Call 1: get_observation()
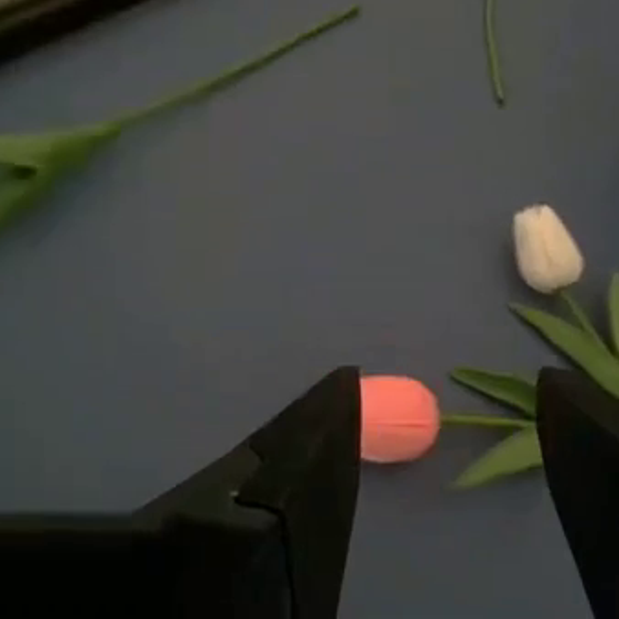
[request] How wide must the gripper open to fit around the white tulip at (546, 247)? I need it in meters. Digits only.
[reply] 0.032
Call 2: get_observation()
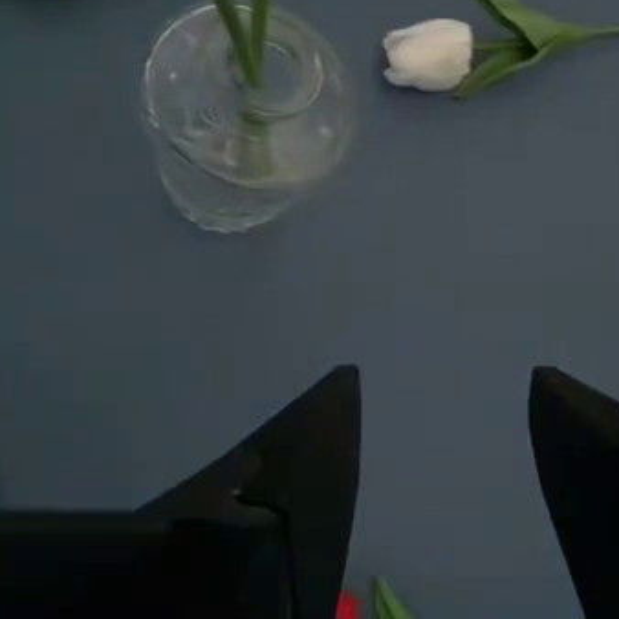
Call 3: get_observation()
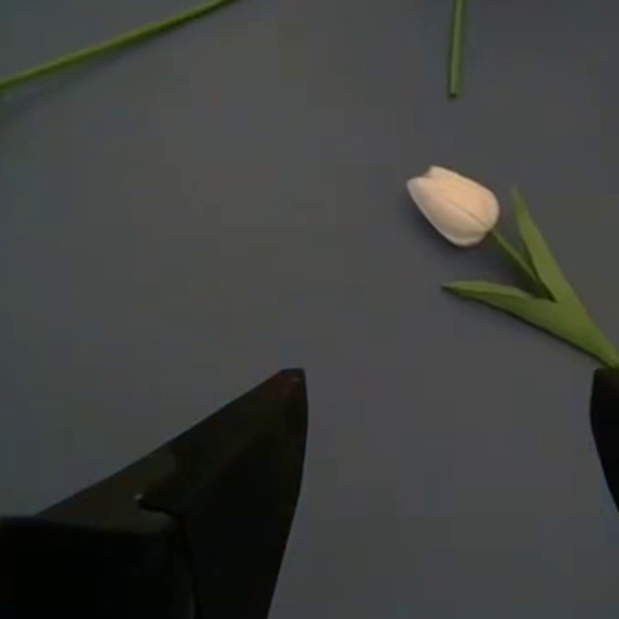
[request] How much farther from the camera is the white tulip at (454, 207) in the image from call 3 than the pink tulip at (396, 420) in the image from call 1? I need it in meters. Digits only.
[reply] 0.064
